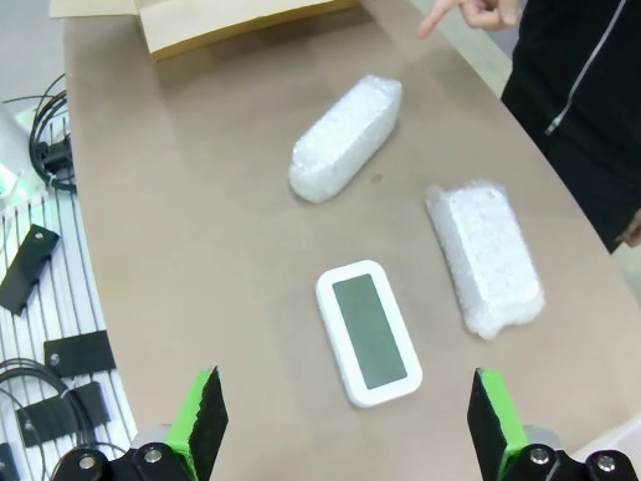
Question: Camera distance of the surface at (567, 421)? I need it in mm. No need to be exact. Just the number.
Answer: 418

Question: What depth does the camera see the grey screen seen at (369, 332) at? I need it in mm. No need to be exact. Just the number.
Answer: 416

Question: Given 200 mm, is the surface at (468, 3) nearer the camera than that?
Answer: No.

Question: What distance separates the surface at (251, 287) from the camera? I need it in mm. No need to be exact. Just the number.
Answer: 481

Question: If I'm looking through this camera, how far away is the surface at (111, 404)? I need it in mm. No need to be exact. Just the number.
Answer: 552

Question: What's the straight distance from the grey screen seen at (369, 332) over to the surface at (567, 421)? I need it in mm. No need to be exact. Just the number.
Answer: 252

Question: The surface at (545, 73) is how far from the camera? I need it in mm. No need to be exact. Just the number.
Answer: 600

